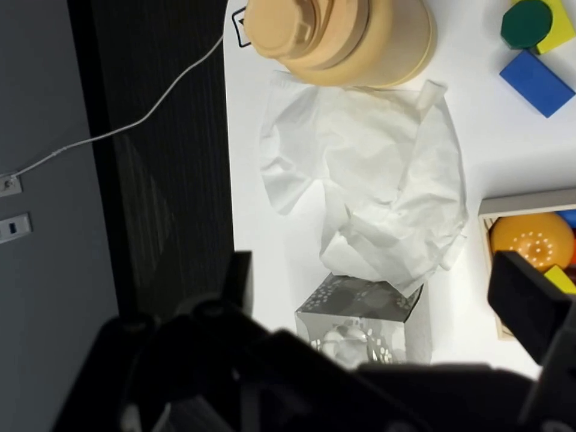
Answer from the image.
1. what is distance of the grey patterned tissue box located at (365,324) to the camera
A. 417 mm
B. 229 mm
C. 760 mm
A
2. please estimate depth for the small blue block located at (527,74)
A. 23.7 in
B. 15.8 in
B
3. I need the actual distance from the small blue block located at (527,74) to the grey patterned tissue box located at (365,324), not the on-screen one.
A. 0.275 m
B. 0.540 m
A
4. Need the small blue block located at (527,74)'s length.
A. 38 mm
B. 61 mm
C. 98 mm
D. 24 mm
B
